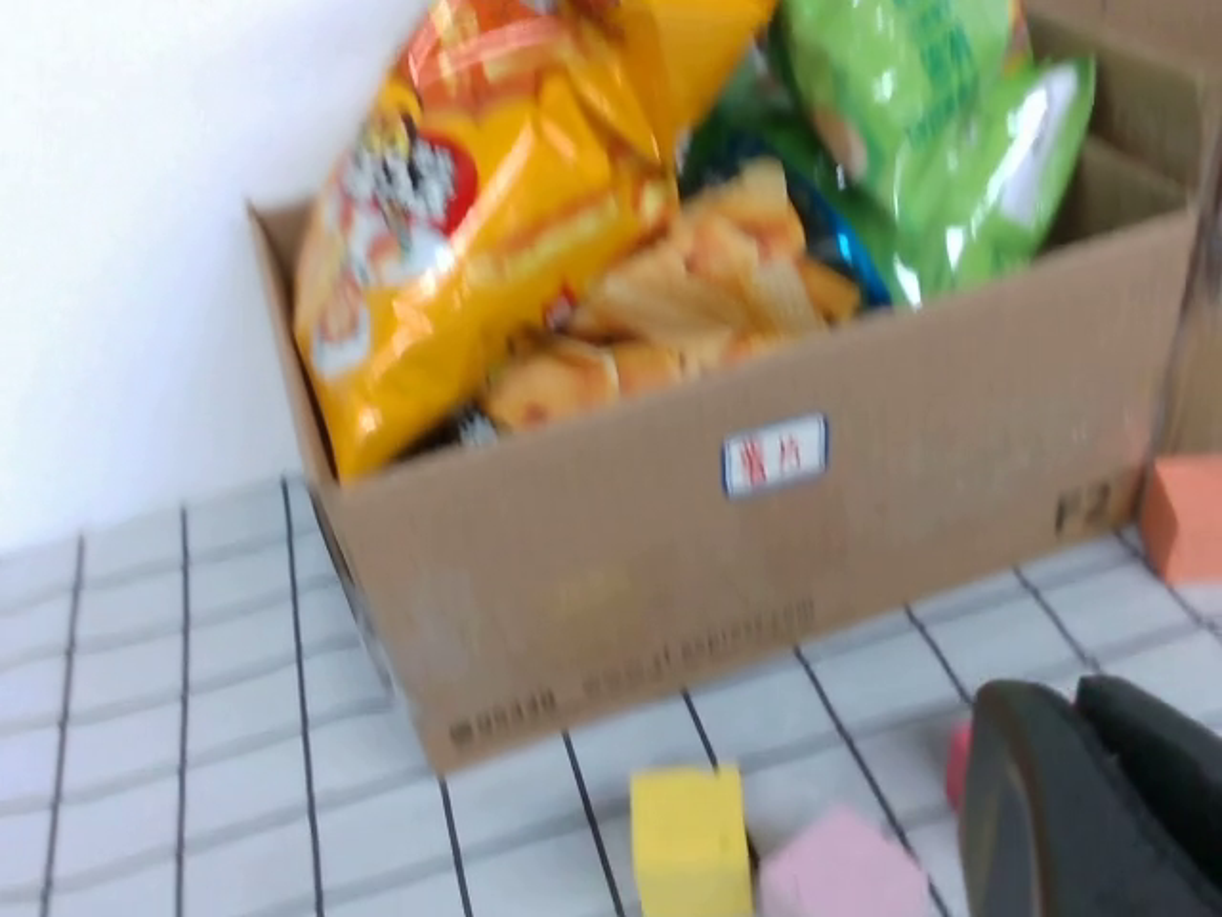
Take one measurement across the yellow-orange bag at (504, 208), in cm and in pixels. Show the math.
Physical span ~ 9.3 cm
Edge pixels: (364, 129), (606, 267)
Span in pixels = sqrt((606 - 364)**2 + (267 - 129)**2) = 279 px
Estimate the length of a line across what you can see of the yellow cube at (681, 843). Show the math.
Physical span ~ 3.5 cm
Edge pixels: (632, 846), (745, 841)
Span in pixels = sqrt((745 - 632)**2 + (846 - 841)**2) = 113 px
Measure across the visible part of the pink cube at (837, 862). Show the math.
Physical span ~ 4.4 cm
Edge pixels: (764, 862), (913, 862)
Span in pixels = 913 - 764 = 149 px
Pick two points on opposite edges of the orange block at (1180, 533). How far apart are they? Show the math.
Physical span ~ 4.9 cm
Edge pixels: (1180, 457), (1180, 581)
Span in pixels = 581 - 457 = 124 px
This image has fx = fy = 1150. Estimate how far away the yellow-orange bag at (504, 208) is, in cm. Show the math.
Depth = focal length * physical span / span in pixels = 1150 * 9.3 / 279 = 38.3 cm
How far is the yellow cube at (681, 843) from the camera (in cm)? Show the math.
Depth = focal length * physical span / span in pixels = 1150 * 3.5 / 113 = 35.6 cm
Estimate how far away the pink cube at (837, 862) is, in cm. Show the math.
Depth = focal length * physical span / span in pixels = 1150 * 4.4 / 149 = 34.0 cm
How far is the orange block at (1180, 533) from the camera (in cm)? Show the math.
Depth = focal length * physical span / span in pixels = 1150 * 4.9 / 124 = 45.4 cm
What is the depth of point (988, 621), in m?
0.47
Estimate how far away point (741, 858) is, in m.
0.36
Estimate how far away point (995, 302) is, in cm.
37.5
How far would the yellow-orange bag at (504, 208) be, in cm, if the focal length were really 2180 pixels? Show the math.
Depth = focal length * physical span / span in pixels = 2180 * 9.3 / 279 = 72.7 cm
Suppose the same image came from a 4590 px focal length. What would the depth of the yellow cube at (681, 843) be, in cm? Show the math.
Depth = focal length * physical span / span in pixels = 4590 * 3.5 / 113 = 142.2 cm
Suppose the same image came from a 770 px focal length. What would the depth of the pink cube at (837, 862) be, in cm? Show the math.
Depth = focal length * physical span / span in pixels = 770 * 4.4 / 149 = 22.7 cm
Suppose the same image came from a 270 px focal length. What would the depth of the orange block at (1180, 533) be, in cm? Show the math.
Depth = focal length * physical span / span in pixels = 270 * 4.9 / 124 = 10.7 cm
